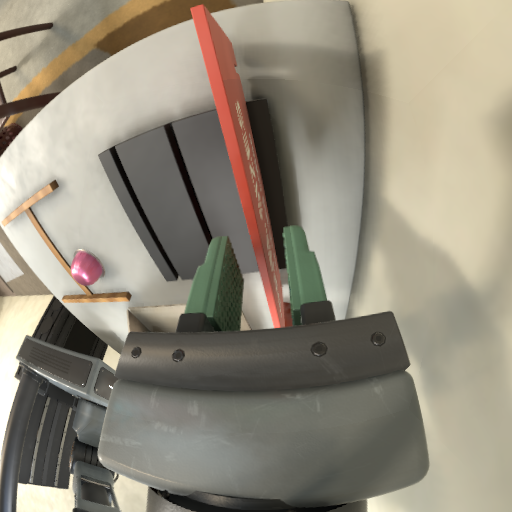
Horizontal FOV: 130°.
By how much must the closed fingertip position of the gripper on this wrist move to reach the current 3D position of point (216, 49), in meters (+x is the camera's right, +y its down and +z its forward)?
(-0.018, -0.077, -0.074)

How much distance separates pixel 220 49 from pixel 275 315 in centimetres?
16.2

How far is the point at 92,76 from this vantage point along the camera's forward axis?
111 mm

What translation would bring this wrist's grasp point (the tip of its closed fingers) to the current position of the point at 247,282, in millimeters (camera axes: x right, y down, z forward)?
(-14, 32, 142)

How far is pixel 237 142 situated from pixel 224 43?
62mm

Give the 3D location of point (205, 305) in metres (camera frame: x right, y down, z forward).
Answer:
(-0.020, 0.020, 0.086)

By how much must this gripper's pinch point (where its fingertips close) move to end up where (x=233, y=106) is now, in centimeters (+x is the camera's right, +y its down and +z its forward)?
(-1.3, -6.4, -5.1)

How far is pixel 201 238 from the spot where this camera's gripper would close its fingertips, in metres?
0.094

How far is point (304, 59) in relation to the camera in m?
0.116

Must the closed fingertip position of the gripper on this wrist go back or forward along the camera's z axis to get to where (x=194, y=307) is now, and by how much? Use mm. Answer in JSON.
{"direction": "back", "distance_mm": 45}

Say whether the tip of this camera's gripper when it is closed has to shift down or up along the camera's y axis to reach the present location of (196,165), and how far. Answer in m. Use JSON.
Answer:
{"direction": "up", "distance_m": 0.069}

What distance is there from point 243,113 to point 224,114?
0.049m

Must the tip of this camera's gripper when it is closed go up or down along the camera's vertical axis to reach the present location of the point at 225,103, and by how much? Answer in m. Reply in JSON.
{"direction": "up", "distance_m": 0.057}

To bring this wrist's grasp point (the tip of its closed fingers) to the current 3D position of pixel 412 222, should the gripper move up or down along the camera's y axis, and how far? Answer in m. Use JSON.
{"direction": "up", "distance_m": 0.021}

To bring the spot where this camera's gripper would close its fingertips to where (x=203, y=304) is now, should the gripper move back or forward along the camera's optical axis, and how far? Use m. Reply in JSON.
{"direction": "back", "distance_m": 0.045}

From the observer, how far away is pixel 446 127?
0.063 metres

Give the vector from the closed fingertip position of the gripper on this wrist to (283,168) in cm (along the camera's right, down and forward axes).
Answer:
(2.0, -7.3, 4.6)

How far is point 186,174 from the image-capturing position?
174 mm

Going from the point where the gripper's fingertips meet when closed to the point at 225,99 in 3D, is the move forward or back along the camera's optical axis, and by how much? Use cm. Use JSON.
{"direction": "back", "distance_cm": 6.2}

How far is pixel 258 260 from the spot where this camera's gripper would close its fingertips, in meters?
0.008
